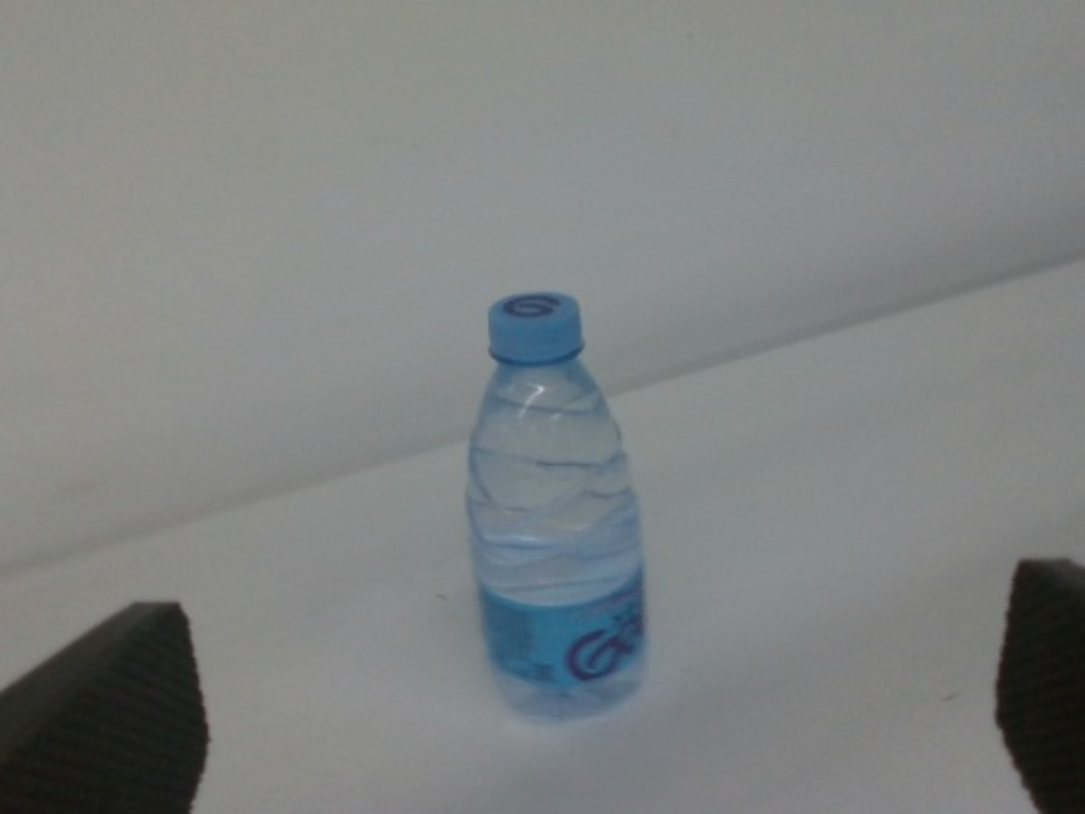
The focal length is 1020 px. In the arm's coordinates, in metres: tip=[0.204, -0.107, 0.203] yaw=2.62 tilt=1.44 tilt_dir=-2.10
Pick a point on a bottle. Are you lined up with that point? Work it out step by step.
Bottle: pixel (550, 494)
Where the gripper would land if it went straight down: below the picture
Offset right in the picture ≈ -0.007 m
Offset up in the picture ≈ 0.203 m
Picture right, in the arm's axes = (cos(yaw), sin(yaw)) = (cos(2.62), sin(2.62)) = (-0.867, 0.498)
Picture up, in the arm's axes = (-sin(yaw), cos(yaw)) = (-0.498, -0.867)
Move = offset right · picture right + offset up · picture up = -0.007 · (-0.867, 0.498) + 0.203 · (-0.498, -0.867) = (-0.095, -0.179) m
New position = tip + move = (0.204, -0.107) + (-0.095, -0.179) = (0.109, -0.286) m
Distance to move = √((-0.095)² + (-0.179)²) = 0.203 m
Lined up (within 0.02 m)? 0.203 ≥ 0.02, so no
